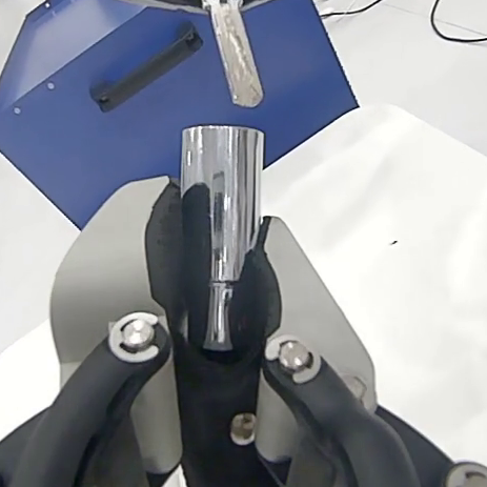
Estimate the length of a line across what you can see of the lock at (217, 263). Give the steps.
Actual size ≈ 4.8 cm
Opposite edges: (215, 344), (223, 125)
Apparent size = √((223 - 215)² + (344 - 125)²) = 219 px
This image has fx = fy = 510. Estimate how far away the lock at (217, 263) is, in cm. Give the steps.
Distance from the camera = focal length · actual size / apparent size = 510 · 4.8 / 219 = 11.2 cm
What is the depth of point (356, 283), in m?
0.428
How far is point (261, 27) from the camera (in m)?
0.583
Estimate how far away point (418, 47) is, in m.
1.765
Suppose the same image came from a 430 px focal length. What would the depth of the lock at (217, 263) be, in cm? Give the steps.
Distance from the camera = focal length · actual size / apparent size = 430 · 4.8 / 219 = 9.4 cm
